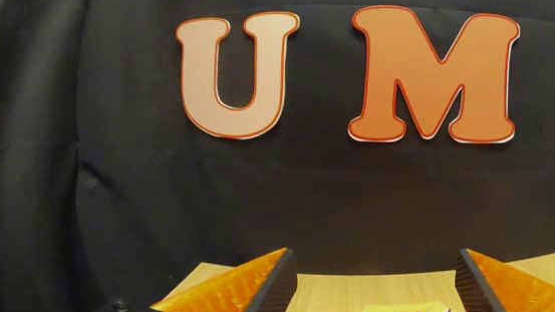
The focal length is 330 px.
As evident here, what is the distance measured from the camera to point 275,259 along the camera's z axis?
0.508 feet

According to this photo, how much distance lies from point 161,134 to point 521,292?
0.844m

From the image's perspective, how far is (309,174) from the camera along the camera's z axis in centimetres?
74.8

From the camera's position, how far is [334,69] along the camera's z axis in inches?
27.18

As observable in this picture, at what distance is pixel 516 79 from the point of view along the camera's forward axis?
0.587m

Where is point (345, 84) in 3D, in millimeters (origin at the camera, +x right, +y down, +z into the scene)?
(150, -181, 690)

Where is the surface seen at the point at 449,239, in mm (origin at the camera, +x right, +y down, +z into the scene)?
(404, 250, 690)

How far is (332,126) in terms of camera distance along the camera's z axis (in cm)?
71.3

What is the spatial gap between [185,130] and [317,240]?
1.483 ft

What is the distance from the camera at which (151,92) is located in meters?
0.811

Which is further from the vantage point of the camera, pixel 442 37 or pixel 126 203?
pixel 126 203

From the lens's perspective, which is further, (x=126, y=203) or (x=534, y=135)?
(x=126, y=203)

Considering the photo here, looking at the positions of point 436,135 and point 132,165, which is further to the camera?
point 132,165

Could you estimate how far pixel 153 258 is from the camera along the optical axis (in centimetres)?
83.2

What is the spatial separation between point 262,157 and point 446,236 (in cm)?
49.8

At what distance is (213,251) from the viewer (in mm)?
848

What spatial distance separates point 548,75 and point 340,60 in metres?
0.540

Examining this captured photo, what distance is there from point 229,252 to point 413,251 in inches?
18.87

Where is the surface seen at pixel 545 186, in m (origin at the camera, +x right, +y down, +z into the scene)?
(0.664, 0.116, 0.607)

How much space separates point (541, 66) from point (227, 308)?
86.2 cm

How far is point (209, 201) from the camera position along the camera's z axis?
2.700 feet
